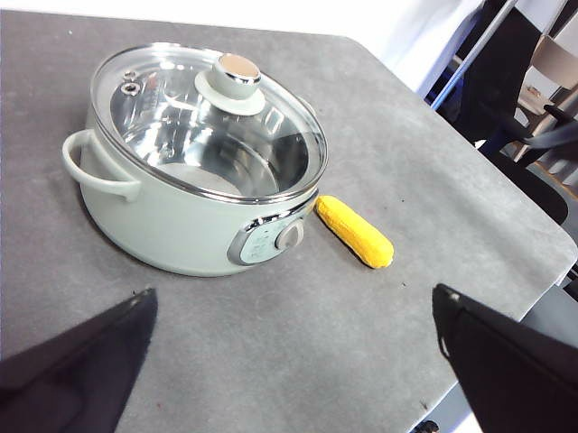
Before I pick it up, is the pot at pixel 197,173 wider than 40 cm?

No

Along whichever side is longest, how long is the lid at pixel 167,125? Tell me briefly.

Roughly 24.0 cm.

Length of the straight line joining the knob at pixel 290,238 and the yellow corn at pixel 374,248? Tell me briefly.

roughly 17.2 cm

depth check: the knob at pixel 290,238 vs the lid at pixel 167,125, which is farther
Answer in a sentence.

It's the lid.

